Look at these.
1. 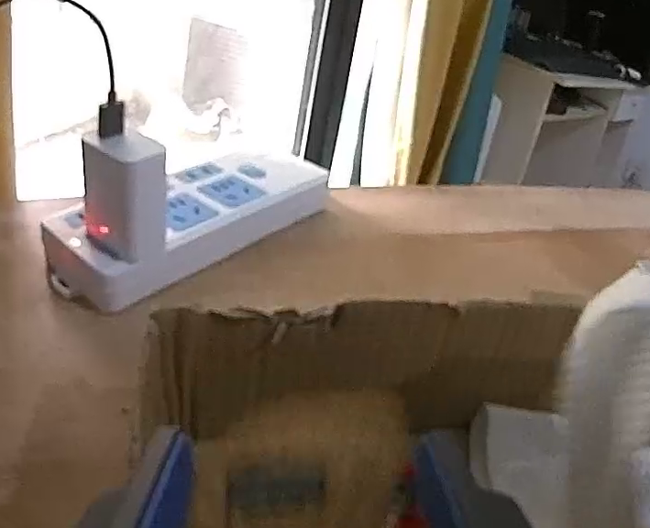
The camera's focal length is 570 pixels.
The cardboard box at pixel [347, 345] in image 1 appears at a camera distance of 8.0 inches.
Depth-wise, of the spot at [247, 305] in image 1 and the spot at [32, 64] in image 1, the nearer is the spot at [247, 305] in image 1.
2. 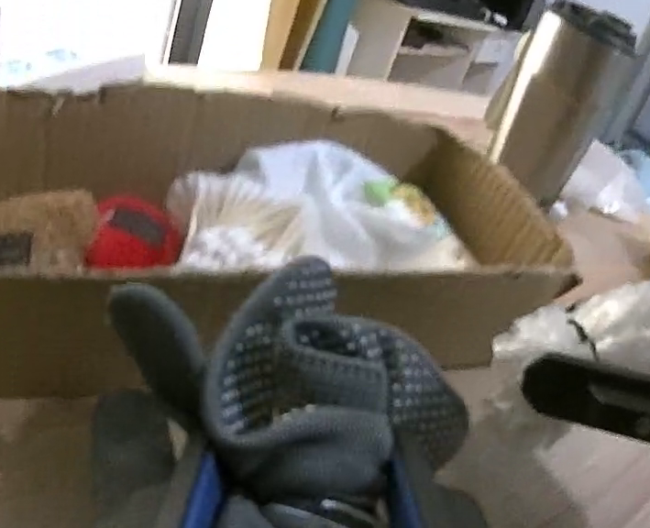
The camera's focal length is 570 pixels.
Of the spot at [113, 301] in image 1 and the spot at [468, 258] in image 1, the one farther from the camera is the spot at [468, 258] in image 1.
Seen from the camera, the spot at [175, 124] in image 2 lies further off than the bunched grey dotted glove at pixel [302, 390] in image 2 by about 5.4 inches.
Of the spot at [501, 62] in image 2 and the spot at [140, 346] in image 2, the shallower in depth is the spot at [140, 346] in image 2.
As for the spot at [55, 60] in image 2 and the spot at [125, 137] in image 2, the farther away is the spot at [55, 60] in image 2.
